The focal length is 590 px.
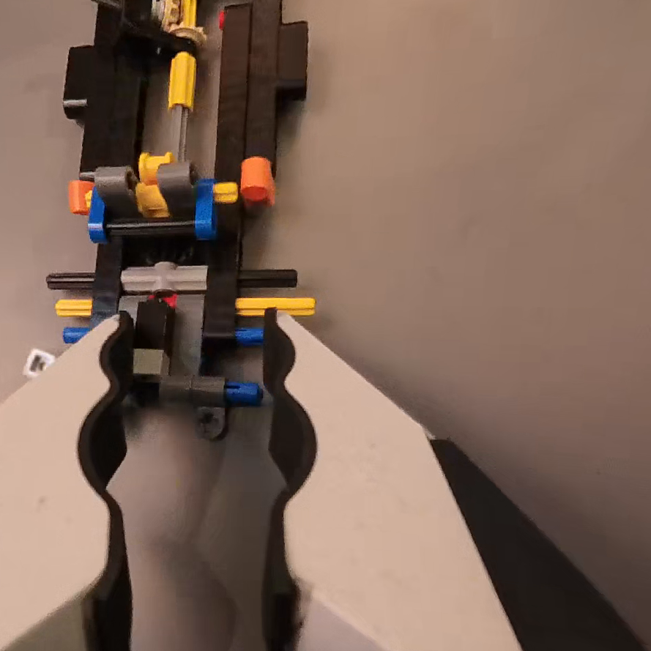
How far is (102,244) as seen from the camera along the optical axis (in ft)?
0.506

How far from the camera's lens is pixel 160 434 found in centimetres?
15.4

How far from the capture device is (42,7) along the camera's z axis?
188 millimetres

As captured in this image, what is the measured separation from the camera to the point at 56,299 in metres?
0.162

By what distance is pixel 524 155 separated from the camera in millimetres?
180

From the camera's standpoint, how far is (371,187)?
176 millimetres

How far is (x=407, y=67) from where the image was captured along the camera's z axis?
0.186 m

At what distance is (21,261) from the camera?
16.5cm

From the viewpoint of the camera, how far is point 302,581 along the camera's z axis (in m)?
0.069
